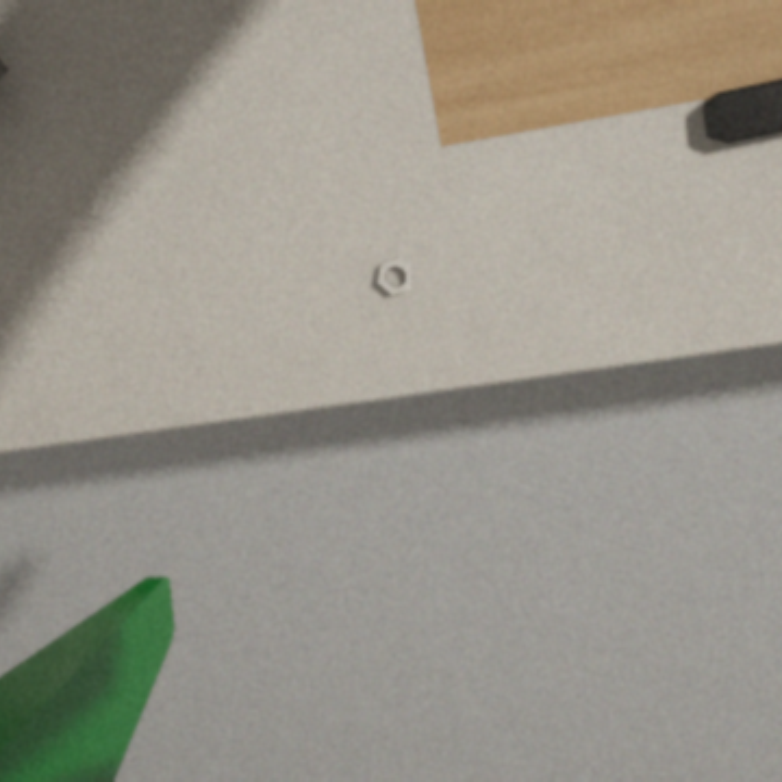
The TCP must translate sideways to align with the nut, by 35mm left.
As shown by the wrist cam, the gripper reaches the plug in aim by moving up.
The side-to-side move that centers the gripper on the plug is 104mm right.
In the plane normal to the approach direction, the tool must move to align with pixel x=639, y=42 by 57mm right and 74mm up.
